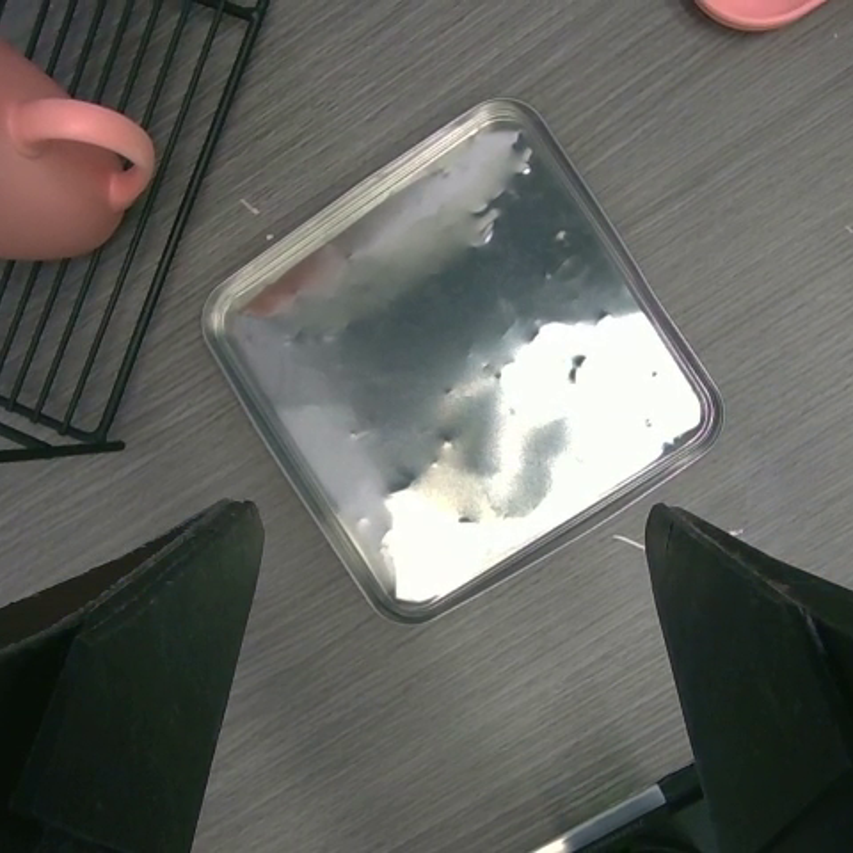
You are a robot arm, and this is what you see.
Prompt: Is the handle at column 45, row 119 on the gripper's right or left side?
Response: left

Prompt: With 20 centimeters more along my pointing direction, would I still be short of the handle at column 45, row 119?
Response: no

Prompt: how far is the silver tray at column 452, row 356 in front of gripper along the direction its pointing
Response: 153 millimeters

